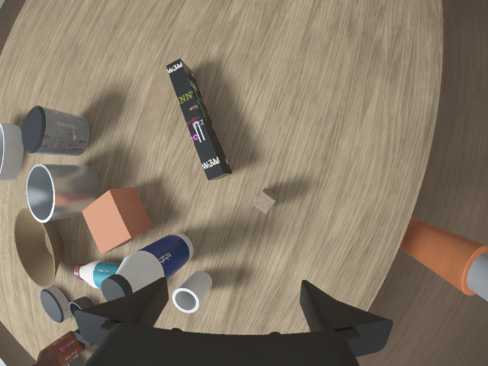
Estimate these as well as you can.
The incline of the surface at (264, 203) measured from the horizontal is 0°.
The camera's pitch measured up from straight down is 9°.
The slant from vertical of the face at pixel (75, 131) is 0°.
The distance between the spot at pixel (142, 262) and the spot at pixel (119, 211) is 9.7 centimeters.
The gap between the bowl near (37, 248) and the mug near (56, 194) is 3.6 centimeters.
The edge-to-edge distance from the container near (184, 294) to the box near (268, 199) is 13.1 centimeters.
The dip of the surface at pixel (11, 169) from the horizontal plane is 89°.
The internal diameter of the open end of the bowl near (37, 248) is 15.3 centimeters.
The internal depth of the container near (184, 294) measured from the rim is 5.7 centimeters.
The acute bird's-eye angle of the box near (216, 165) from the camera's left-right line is 68°.
